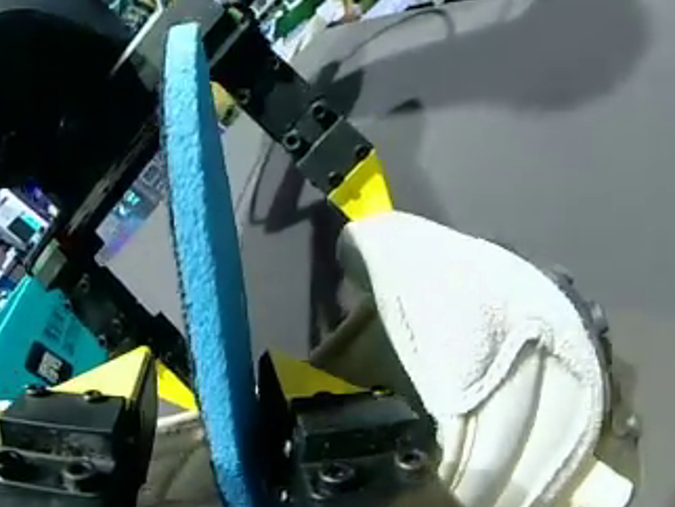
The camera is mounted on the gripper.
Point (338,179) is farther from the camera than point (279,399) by 3.9 centimeters.
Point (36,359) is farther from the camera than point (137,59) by 26.9 centimeters.
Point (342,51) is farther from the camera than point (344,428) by 55.6 centimeters.
